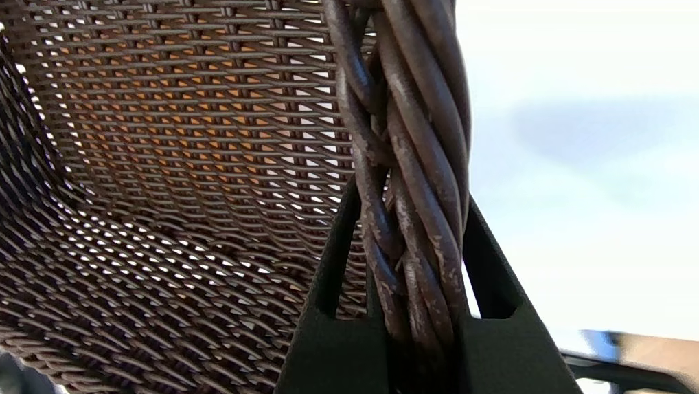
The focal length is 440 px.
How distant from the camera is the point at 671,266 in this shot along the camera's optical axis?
1.202 ft

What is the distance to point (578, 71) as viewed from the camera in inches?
14.35

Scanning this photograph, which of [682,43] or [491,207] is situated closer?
[682,43]

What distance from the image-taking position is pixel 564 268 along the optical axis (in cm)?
41.2

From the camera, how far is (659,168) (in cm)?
35.3

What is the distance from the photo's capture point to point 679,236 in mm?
358

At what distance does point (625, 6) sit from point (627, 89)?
0.063 m

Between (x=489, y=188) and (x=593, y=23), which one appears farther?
(x=489, y=188)

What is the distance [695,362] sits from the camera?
35.0cm

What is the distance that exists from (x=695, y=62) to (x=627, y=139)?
70 millimetres

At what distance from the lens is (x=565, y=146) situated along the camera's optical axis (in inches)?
15.19

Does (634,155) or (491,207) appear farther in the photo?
(491,207)

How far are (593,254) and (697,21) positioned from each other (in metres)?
0.200

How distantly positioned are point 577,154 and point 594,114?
1.42 inches

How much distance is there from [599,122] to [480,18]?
0.137 m

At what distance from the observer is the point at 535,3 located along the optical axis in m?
0.367

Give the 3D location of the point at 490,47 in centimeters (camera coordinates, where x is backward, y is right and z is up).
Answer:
(-39.6, 12.7, 13.4)

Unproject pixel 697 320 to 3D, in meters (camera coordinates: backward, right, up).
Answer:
(-0.364, 0.293, -0.104)

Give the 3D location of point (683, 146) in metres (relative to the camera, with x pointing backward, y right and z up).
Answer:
(-0.341, 0.263, 0.039)

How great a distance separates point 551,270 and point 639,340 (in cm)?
9.2

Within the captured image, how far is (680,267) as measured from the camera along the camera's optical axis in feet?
1.191
